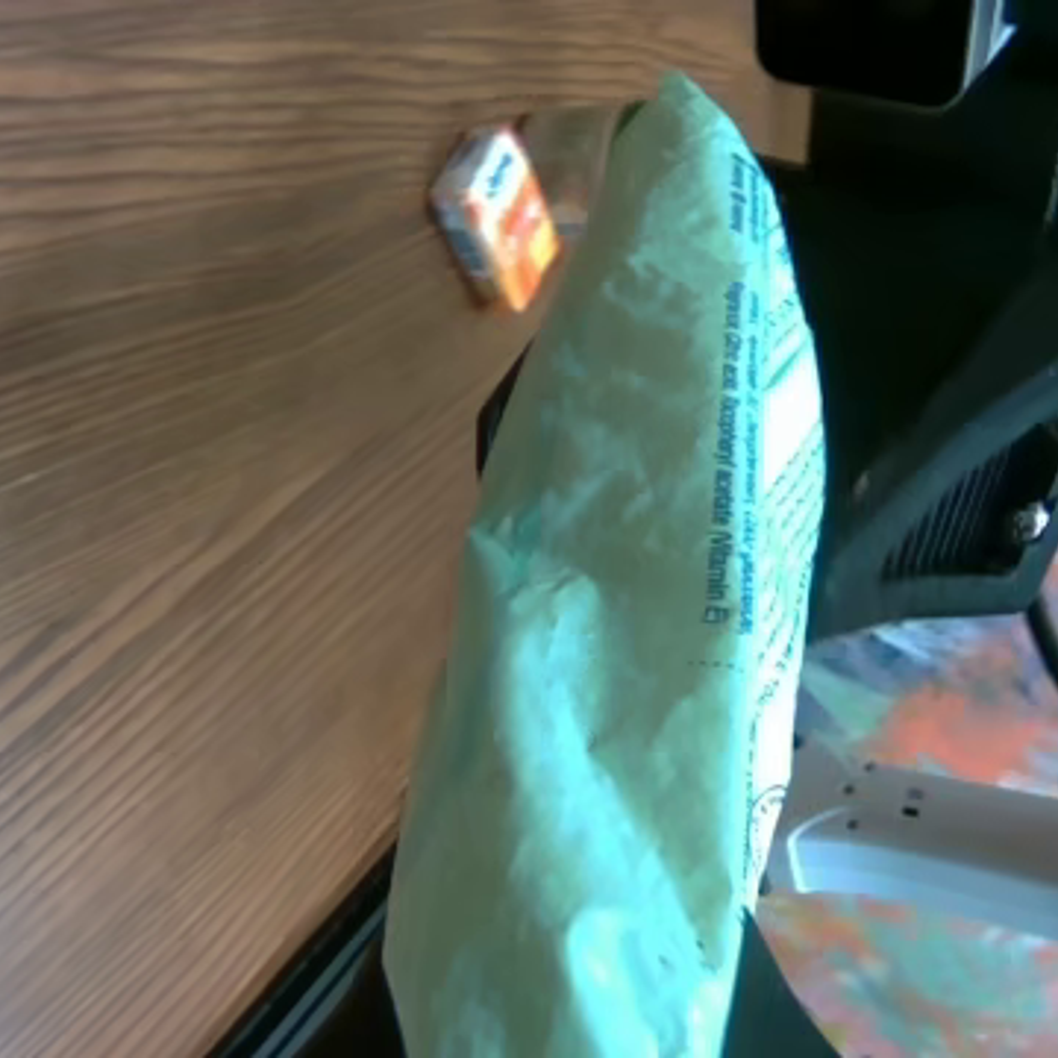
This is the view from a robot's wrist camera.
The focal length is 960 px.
(1) I'd like the real length of the orange box, please. Report lengths in inches.
Solution: 3.2
(2) Please report the distance between the lens and the orange box. Report lengths in inches.
Solution: 17.3
